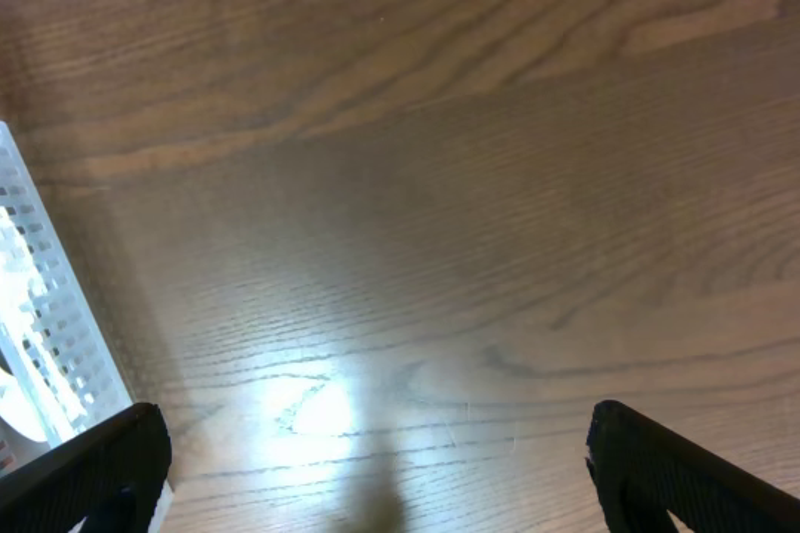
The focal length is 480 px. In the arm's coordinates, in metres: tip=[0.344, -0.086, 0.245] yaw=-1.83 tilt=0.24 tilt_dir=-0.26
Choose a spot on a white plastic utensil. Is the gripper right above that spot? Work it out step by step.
White plastic utensil: pixel (12, 406)
Where the gripper would land: (371, 247)
Offset right in the image ≈ -0.279 m
Offset up in the image ≈ -0.125 m
Image right, in the arm's axes = (cos(yaw), sin(yaw)) = (cos(-1.83), sin(-1.83)) = (-0.256, -0.967)
Image up, in the arm's axes = (-sin(yaw), cos(yaw)) = (0.967, -0.256)
Move = offset right * image right + offset up * image up = -0.279 * (-0.256, -0.967) + (-0.125) * (0.967, -0.256) = (-0.049, 0.302) m
Target = tip + move = (0.344, -0.086) + (-0.049, 0.302) = (0.295, 0.216) m
Length of the move = sqrt((-0.049)^2 + 0.302^2) = 0.306 m
Lined up (within 0.02 m)? 0.306 >= 0.02, so no
